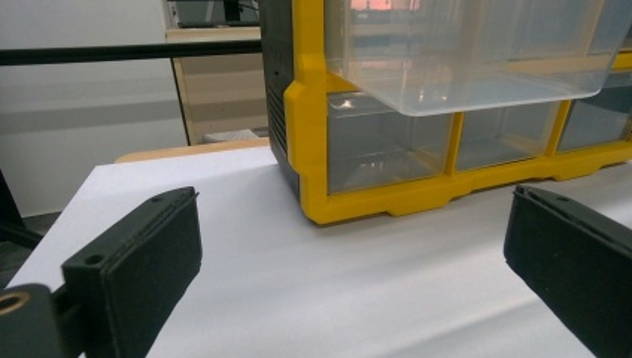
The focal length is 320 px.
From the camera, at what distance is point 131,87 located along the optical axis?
3.960ft

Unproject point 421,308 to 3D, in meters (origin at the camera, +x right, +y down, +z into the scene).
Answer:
(0.061, 0.075, 0.189)

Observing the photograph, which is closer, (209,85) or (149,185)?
(149,185)

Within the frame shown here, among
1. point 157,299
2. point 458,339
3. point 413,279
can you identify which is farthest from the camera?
point 413,279

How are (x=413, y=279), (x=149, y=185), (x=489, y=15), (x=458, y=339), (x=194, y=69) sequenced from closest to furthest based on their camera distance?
(x=489, y=15)
(x=458, y=339)
(x=413, y=279)
(x=149, y=185)
(x=194, y=69)

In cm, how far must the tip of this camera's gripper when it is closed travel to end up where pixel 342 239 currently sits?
14.2

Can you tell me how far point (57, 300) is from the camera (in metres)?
0.06

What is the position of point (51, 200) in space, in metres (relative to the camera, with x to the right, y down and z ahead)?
(-1.058, 0.085, 1.280)

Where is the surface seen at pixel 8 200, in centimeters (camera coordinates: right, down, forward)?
(-94.5, 6.5, 98.5)

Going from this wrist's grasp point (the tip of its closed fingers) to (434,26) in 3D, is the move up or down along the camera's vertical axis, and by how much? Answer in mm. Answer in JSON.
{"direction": "up", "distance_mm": 71}

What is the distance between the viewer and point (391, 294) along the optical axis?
19.9 centimetres

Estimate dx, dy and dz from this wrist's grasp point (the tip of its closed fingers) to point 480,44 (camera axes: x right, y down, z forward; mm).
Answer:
(62, -66, 27)

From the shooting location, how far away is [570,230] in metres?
0.07

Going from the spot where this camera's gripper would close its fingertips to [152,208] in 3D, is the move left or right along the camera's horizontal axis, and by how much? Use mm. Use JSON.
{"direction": "left", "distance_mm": 50}

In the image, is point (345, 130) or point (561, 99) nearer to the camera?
point (561, 99)

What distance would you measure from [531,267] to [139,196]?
12.89 inches

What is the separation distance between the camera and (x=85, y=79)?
1.15 m

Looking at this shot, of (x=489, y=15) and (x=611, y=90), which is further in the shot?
(x=611, y=90)

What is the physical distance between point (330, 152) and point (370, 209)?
59mm

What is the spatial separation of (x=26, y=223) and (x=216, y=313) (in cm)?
153.0

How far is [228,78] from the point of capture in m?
1.33

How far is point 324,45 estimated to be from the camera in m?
0.20

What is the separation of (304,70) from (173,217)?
14.5cm

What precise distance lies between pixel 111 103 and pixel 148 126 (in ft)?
0.48

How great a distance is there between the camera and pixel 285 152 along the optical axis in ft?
0.87

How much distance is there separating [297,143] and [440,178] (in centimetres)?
14.1

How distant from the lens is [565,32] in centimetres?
15.1
